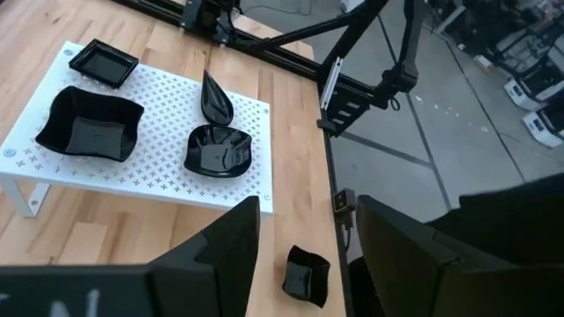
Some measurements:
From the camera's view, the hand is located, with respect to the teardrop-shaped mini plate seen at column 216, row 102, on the right.
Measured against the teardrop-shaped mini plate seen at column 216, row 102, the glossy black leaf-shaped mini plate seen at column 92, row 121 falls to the left in the image.
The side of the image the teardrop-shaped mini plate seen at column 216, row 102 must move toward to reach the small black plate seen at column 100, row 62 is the left.
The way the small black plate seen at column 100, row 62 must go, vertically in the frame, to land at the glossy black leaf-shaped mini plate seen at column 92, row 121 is down.
